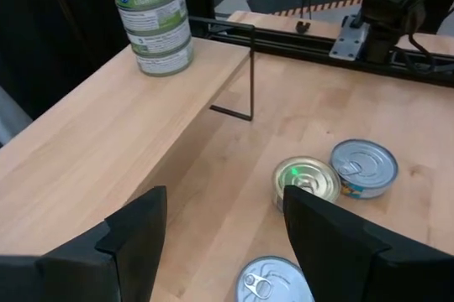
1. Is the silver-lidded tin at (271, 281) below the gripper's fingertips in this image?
yes
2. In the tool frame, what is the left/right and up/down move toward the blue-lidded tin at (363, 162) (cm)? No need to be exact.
right: 23 centimetres, then down: 9 centimetres
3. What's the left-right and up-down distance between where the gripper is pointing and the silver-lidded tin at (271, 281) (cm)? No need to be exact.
right: 7 centimetres, then down: 19 centimetres
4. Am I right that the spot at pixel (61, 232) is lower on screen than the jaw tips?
yes
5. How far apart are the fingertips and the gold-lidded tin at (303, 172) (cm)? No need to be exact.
30 centimetres
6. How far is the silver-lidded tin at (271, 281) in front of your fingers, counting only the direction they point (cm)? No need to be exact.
14 centimetres
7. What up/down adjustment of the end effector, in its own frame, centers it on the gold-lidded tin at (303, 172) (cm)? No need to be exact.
down: 10 centimetres
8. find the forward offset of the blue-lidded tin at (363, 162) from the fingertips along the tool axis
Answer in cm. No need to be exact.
26 centimetres
